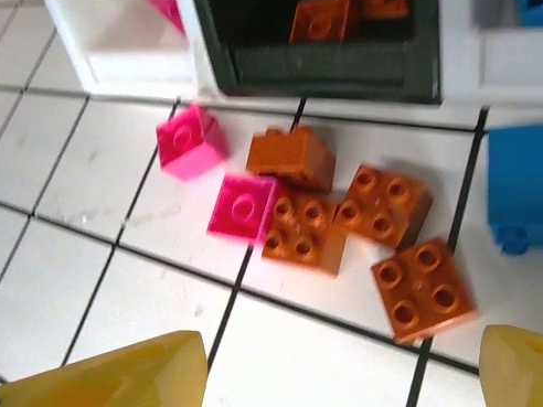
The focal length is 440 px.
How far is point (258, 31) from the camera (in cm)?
23.9
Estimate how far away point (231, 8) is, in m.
0.220
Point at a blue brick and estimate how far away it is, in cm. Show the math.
Pixel: (538, 190)
Edge pixels: (538, 125), (538, 247)
Size in the image = 247 - 125 = 122 px
True size: about 4.5 cm
Distance from the camera = focal length * true size / size in the image = 440 * 4.5 / 122 = 16.2 cm
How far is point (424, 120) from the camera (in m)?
0.212
